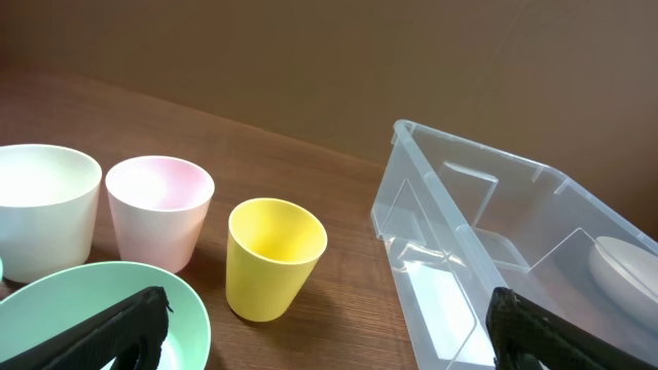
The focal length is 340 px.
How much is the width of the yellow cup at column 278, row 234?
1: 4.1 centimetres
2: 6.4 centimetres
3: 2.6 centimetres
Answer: 2
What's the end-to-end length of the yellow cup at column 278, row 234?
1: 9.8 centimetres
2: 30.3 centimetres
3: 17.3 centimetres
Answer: 1
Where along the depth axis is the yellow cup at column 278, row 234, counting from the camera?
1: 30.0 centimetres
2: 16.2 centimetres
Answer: 1
